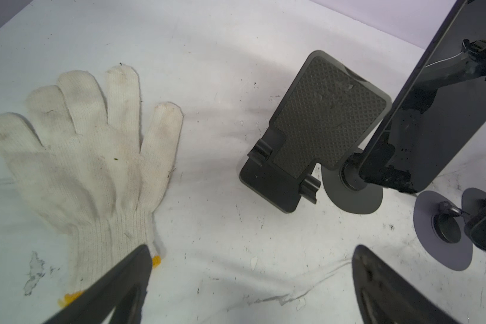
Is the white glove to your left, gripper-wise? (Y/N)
Y

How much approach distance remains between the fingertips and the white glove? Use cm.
8.4 cm

